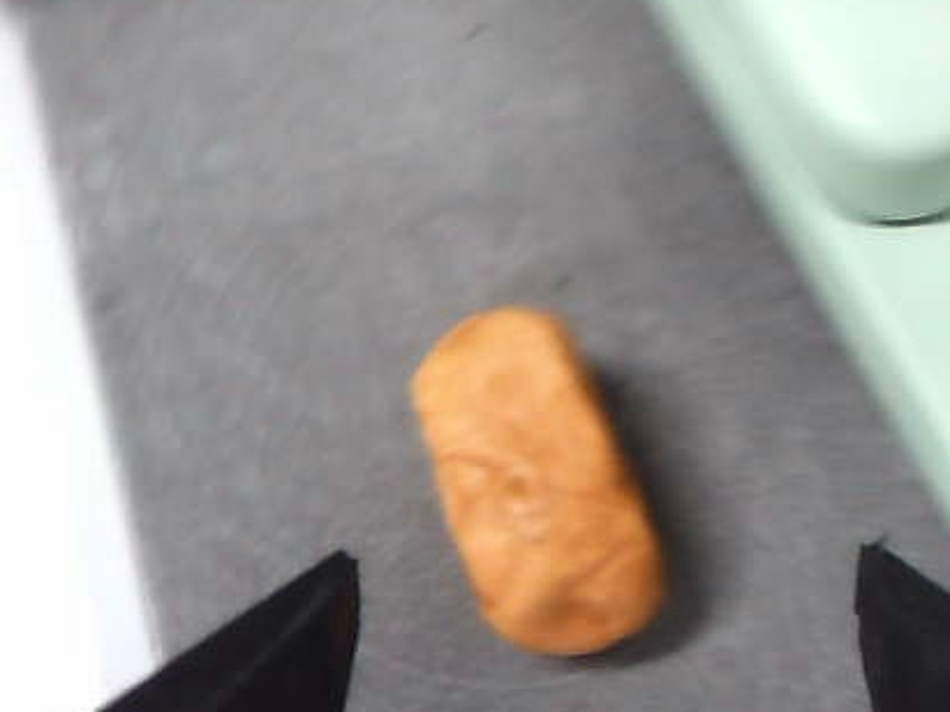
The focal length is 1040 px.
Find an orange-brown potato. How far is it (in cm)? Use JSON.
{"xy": [544, 505], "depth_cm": 25.3}
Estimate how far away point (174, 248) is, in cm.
34.3
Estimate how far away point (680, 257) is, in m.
0.338
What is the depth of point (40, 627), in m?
0.289
